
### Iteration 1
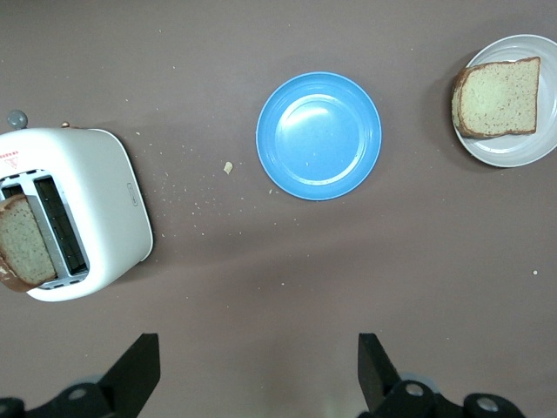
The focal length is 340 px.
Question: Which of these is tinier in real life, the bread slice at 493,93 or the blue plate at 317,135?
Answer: The bread slice.

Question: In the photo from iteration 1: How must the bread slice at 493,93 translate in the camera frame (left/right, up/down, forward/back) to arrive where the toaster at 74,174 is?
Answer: Left by 57.9 cm, then down by 13.5 cm, then back by 9.9 cm.


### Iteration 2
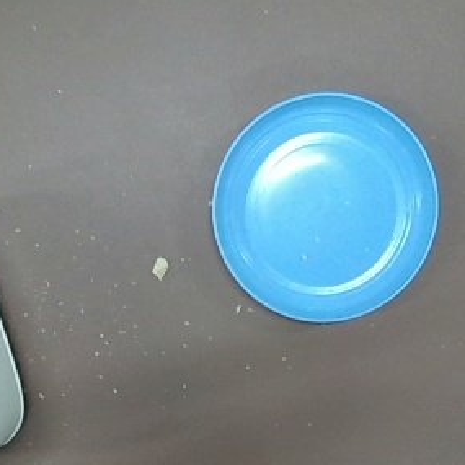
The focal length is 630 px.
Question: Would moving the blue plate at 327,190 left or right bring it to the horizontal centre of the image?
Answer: Left.

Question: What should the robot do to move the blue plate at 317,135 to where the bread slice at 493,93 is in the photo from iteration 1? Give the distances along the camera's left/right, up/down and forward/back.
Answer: Right by 26.5 cm, then up by 5.6 cm, then back by 3.8 cm.

